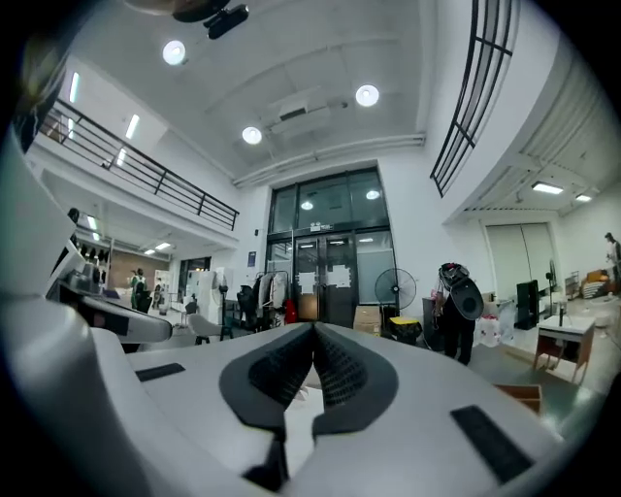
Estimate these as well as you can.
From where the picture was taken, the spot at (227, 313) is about 4.16m away.
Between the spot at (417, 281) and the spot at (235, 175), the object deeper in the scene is the spot at (235, 175).
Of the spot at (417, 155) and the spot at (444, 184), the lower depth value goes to the spot at (444, 184).
